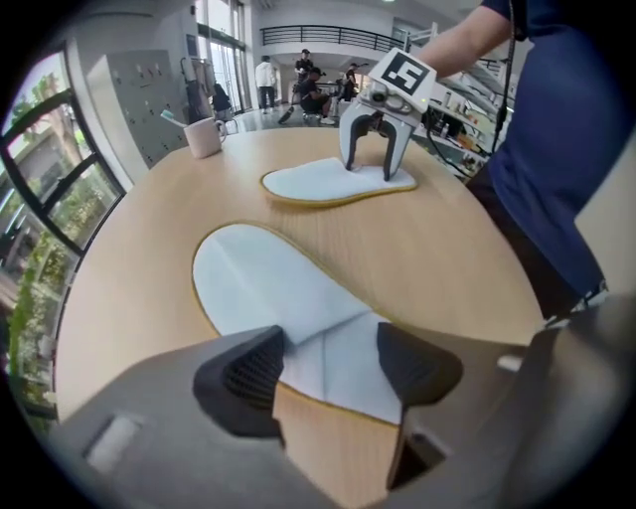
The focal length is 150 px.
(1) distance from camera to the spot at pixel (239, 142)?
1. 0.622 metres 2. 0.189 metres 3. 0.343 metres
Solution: 3
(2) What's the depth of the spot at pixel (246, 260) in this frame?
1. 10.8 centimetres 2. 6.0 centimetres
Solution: 1
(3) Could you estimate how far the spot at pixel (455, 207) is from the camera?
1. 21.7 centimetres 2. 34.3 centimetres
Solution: 1
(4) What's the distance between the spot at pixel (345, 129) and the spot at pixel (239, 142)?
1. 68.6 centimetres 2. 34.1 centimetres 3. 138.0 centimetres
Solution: 2
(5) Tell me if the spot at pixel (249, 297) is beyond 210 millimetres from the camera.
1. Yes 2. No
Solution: 2
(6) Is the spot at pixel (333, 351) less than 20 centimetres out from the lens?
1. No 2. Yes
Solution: 2
